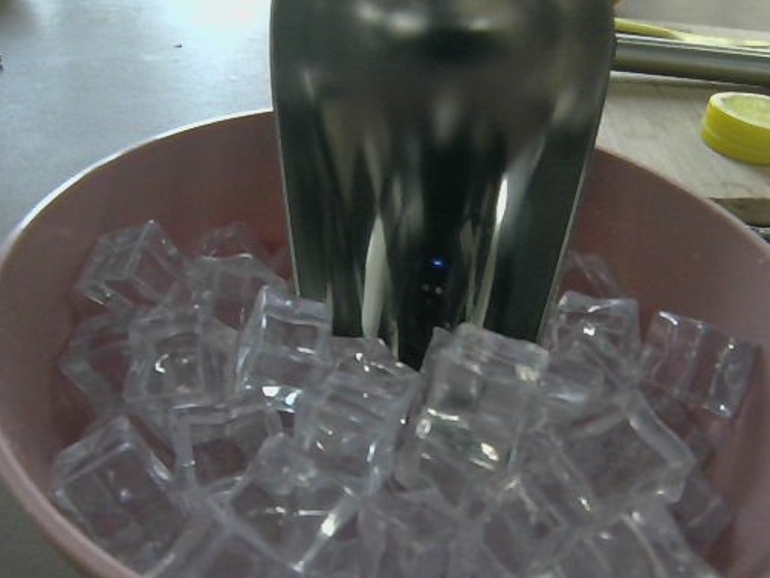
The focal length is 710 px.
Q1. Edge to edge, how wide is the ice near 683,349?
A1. 30 millimetres

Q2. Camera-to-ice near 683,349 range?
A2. 202 millimetres

